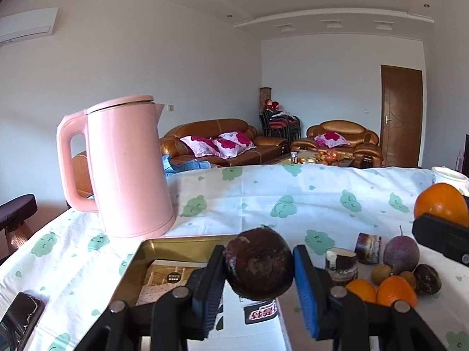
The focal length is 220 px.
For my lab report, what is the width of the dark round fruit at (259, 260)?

around 35 millimeters

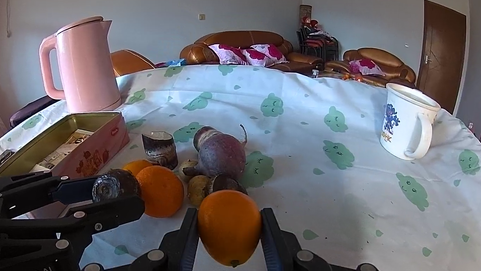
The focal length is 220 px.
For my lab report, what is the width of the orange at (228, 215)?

around 31 millimeters

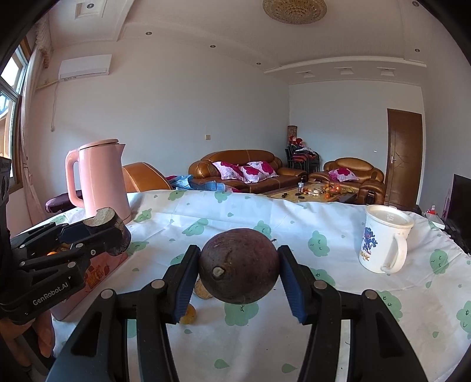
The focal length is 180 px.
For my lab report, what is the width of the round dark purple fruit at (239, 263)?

around 47 millimeters

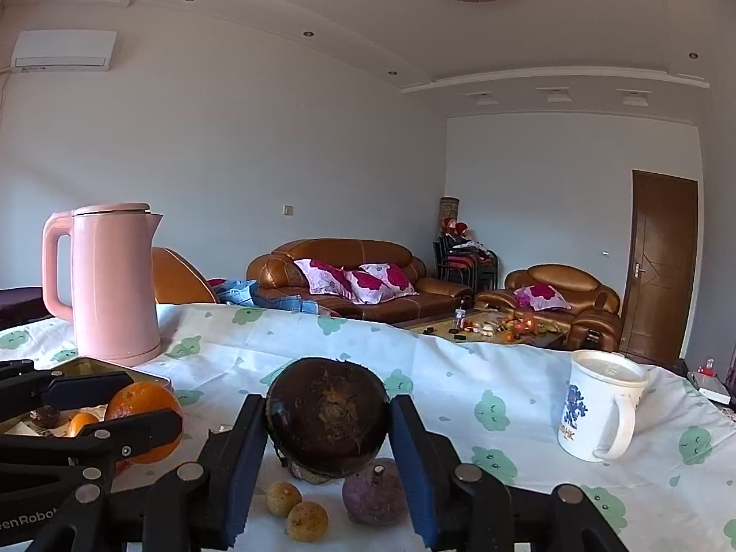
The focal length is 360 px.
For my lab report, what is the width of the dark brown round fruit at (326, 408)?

around 40 millimeters

